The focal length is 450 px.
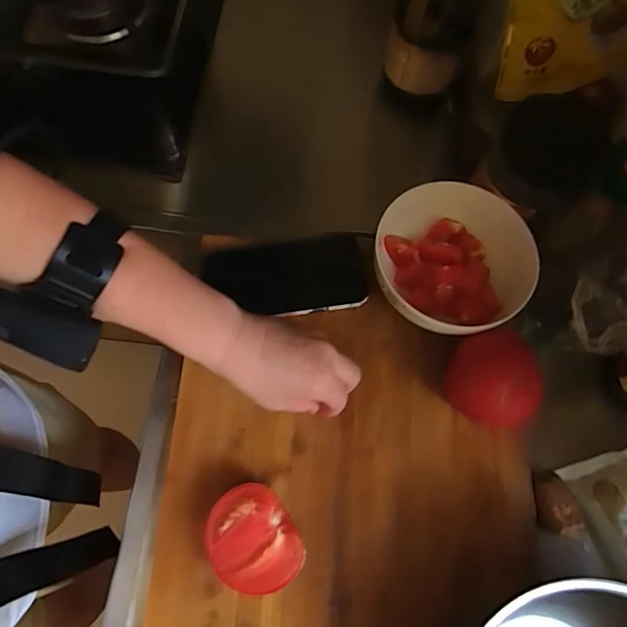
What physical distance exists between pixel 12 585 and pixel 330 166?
60.9 centimetres

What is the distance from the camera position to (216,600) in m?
0.38

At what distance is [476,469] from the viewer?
0.42 metres

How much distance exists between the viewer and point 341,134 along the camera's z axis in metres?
0.66

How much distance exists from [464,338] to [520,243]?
4.33 inches

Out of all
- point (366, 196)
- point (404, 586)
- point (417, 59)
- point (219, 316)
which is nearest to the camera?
point (219, 316)

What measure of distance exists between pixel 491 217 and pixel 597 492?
0.885ft

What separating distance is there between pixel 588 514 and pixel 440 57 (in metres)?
0.49

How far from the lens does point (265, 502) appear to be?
365 mm

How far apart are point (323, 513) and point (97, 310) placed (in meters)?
0.26

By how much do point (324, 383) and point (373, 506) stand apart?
0.14 meters

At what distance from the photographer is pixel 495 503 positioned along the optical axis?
411 millimetres

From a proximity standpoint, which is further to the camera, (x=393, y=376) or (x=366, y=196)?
(x=366, y=196)

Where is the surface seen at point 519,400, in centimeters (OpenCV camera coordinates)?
(17.0, 7.2, 37.5)

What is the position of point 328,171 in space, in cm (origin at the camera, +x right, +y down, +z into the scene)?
(2.3, -21.9, 69.9)

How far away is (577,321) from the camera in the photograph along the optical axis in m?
0.39

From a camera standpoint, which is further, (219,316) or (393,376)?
(393,376)

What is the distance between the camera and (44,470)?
0.38 m

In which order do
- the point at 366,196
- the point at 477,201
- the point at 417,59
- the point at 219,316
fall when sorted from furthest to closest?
1. the point at 366,196
2. the point at 417,59
3. the point at 477,201
4. the point at 219,316

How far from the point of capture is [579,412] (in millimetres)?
501

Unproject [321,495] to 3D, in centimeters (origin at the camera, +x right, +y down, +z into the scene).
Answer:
(0.7, 16.4, 40.8)

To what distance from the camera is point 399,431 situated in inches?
16.54
